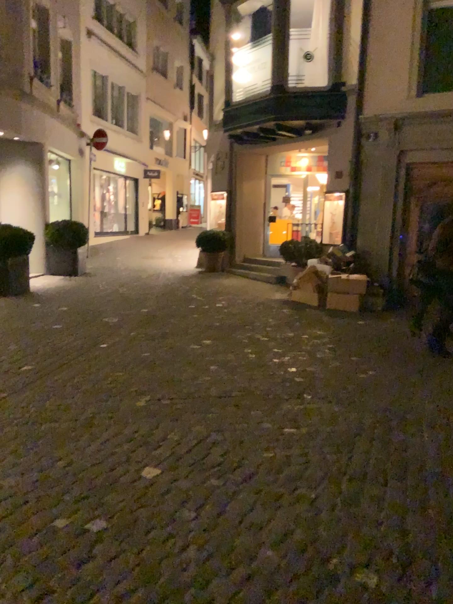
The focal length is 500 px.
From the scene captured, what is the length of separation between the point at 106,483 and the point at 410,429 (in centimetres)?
208

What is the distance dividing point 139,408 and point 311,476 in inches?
55.8

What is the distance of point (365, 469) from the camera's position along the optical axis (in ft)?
9.29

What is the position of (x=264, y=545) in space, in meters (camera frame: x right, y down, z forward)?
(0.17, 1.07, 2.12)

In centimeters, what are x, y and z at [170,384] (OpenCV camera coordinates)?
(-46, 74, 413)

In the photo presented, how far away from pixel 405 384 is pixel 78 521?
316cm

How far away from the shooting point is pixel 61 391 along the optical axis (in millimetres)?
3865

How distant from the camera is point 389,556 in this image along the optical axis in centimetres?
209

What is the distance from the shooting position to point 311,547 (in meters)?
2.12

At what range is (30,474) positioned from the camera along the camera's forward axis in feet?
8.66

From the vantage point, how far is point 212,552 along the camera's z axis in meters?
2.07

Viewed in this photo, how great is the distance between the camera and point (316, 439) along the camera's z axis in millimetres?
3195

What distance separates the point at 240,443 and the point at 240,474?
38cm

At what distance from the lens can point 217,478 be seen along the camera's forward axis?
264 cm

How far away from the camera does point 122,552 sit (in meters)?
2.05

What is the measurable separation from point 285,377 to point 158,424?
1.52 meters

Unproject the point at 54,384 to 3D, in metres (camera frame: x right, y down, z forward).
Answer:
(-1.38, 0.72, 4.02)
